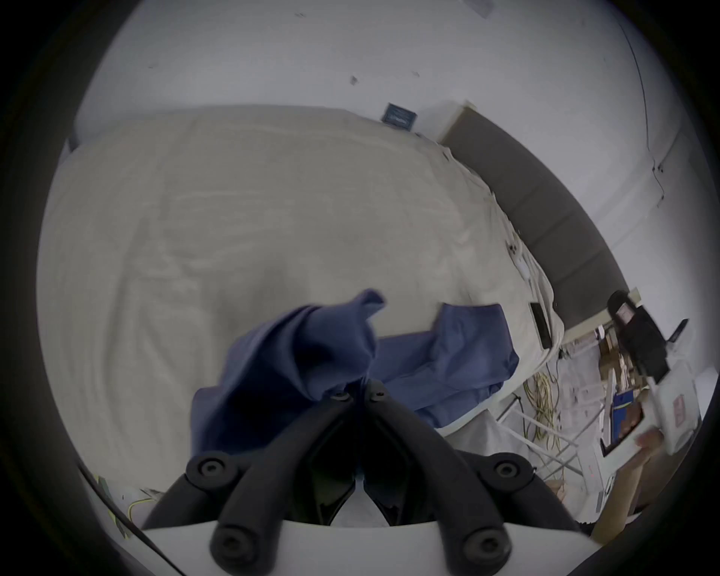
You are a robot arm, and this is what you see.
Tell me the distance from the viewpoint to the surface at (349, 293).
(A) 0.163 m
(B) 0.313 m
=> B
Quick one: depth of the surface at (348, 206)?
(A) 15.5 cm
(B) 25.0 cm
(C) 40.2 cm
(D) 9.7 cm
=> C
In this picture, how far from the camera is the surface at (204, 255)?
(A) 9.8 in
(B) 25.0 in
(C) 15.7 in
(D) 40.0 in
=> A
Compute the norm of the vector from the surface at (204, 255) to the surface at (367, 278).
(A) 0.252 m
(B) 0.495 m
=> A
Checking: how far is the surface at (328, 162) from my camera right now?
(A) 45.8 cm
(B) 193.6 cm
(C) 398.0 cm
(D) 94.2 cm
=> A
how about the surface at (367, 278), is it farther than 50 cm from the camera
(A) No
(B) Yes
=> A
